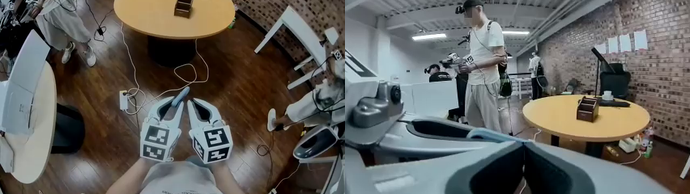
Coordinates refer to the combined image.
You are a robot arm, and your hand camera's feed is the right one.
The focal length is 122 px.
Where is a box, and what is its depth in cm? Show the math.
Pixel: (589, 109)
Endpoints: (577, 106), (598, 110)
Size in pixels = √((598 − 577)² + (110 − 106)²) = 21 px
Actual size ≈ 12.9 cm
Depth = focal length × actual size ÷ size in pixels = 122 × 12.9 ÷ 21 = 74.9 cm
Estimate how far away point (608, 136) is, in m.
0.467
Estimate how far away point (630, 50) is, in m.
1.634
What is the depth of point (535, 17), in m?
3.336
